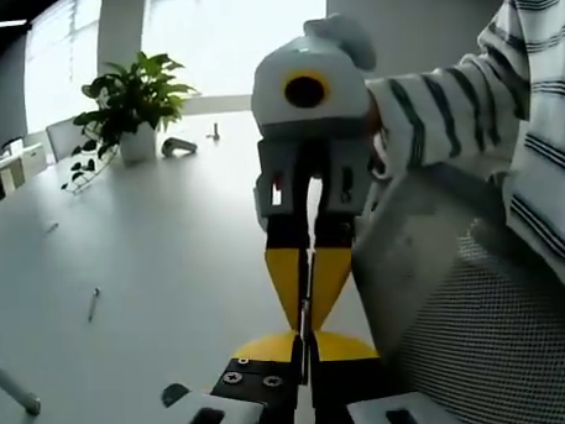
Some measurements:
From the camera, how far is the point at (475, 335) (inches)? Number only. 6.0
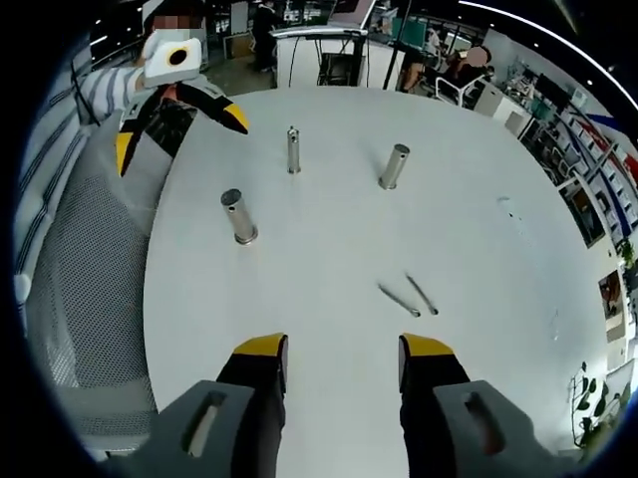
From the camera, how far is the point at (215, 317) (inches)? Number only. 6.8
